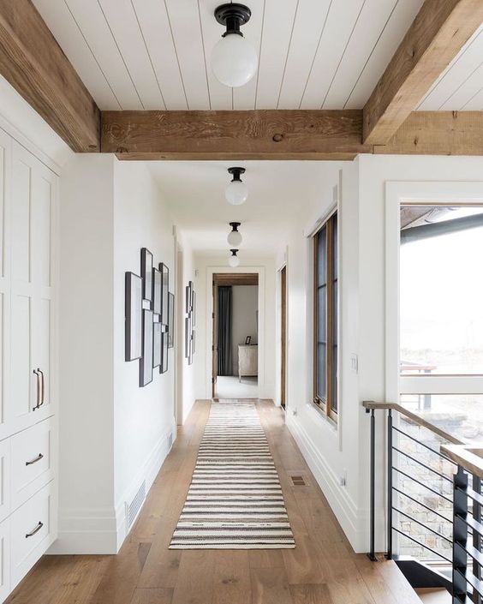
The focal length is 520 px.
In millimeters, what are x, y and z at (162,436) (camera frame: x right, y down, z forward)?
(-707, 1200, 4656)

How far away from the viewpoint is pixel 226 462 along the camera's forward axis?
4691 mm

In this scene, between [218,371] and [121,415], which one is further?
[218,371]

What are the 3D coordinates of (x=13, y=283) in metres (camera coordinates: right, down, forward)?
(-1.00, -0.08, 2.30)

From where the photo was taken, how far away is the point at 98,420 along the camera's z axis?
2.86m

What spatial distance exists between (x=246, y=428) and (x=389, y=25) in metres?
4.95

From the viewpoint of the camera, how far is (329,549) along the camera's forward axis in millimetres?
2887

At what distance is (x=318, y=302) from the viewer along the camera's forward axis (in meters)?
4.69

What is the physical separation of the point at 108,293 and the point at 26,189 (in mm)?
695

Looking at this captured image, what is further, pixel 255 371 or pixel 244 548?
pixel 255 371

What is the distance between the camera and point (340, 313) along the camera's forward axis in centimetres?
340

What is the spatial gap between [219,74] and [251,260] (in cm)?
697

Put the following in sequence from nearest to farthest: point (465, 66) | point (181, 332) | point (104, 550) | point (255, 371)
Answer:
1. point (465, 66)
2. point (104, 550)
3. point (181, 332)
4. point (255, 371)

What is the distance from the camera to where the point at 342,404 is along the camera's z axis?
10.8 feet

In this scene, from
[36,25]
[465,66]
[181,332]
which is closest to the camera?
[36,25]

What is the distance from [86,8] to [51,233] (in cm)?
120

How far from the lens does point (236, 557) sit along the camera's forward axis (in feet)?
9.20

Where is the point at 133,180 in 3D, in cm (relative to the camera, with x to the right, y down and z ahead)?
(-70, -79, 337)

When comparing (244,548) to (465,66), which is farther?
(244,548)

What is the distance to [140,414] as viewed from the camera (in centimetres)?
365

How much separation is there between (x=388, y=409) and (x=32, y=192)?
6.97 ft

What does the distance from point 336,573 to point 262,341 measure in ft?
20.5

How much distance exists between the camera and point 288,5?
1877 millimetres
